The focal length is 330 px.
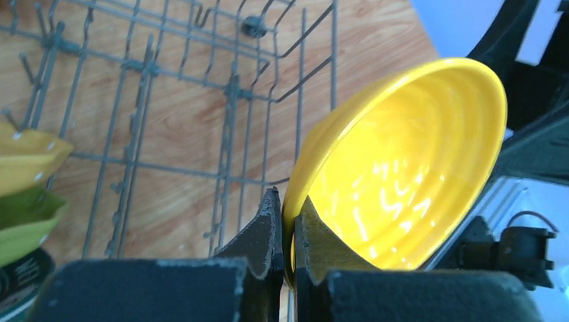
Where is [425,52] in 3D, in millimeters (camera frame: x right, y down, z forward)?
(297, -229, 678)

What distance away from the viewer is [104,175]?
1.156 ft

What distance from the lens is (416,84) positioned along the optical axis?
13.7cm

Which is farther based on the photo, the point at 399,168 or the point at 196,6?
the point at 196,6

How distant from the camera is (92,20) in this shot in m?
0.38

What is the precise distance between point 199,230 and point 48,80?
22.6 cm

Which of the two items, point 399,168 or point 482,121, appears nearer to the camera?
point 482,121

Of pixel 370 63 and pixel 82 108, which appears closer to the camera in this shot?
pixel 82 108

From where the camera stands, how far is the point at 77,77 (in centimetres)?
35.9

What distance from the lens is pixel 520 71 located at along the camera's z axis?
0.768 ft

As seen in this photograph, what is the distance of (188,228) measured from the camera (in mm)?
383

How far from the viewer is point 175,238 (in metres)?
0.37

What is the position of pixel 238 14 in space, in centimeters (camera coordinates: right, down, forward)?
(-6.4, -20.7, 46.0)

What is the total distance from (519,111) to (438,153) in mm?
112

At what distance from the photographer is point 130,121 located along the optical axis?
1.230 feet

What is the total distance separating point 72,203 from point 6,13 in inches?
8.21

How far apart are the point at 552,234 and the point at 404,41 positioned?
16.68 inches

